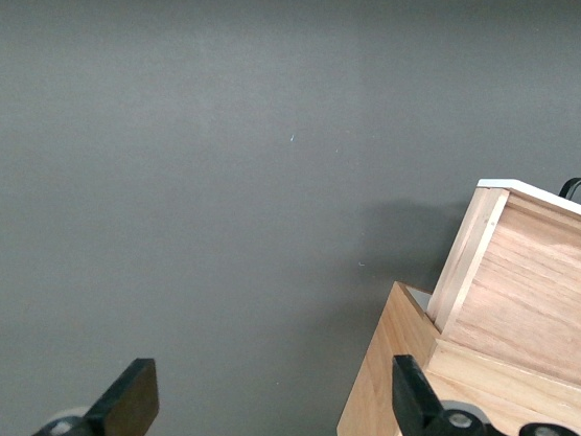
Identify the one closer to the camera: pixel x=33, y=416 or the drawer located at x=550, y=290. drawer located at x=550, y=290
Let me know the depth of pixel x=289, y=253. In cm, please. 59.6
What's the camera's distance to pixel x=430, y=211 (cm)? 57.5
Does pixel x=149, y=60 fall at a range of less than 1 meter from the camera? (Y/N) Y
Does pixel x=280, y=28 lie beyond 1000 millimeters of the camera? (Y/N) N
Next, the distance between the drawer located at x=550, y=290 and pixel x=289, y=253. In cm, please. 33.4
